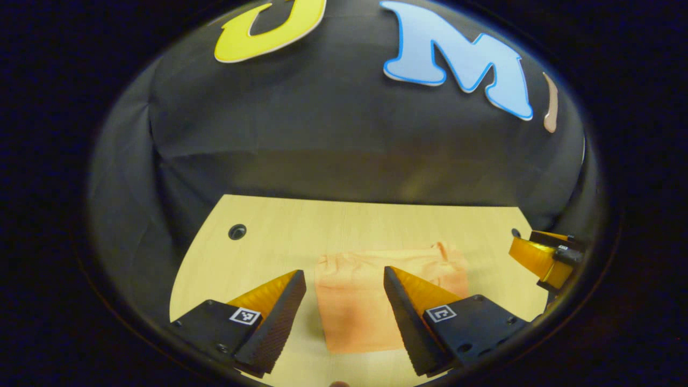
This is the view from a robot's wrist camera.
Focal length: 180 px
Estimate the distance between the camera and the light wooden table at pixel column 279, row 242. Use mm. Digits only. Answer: 400
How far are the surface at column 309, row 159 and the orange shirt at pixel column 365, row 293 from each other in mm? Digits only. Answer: 370
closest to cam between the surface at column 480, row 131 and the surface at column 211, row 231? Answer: surface at column 480, row 131
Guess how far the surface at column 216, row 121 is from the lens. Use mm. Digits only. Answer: 308
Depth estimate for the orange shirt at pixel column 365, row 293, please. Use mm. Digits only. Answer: 319
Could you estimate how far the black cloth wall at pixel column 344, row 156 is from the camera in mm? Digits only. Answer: 381
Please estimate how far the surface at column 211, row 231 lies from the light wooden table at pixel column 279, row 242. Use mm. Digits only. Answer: 253
